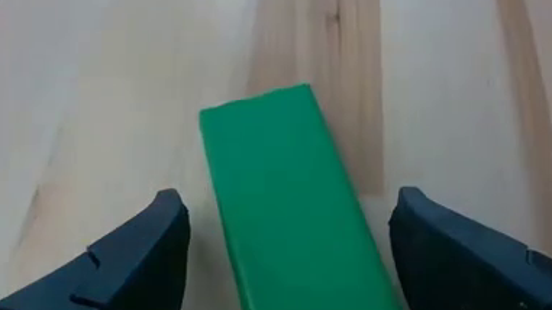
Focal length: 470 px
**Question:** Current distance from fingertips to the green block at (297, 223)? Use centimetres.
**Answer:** ~1.3 centimeters.

